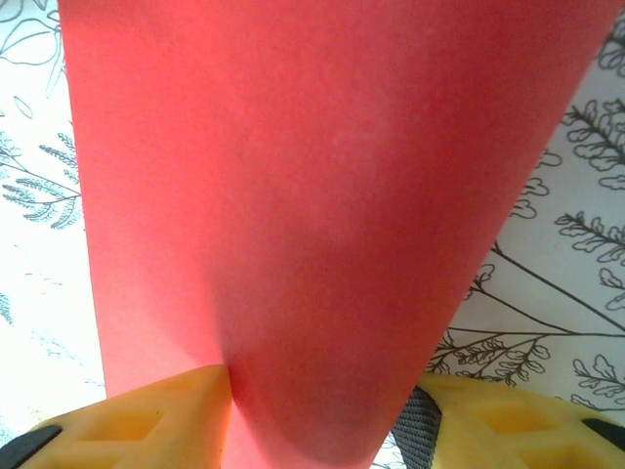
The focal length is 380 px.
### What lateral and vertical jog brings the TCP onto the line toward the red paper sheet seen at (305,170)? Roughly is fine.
0 centimetres to the left and 5 centimetres up

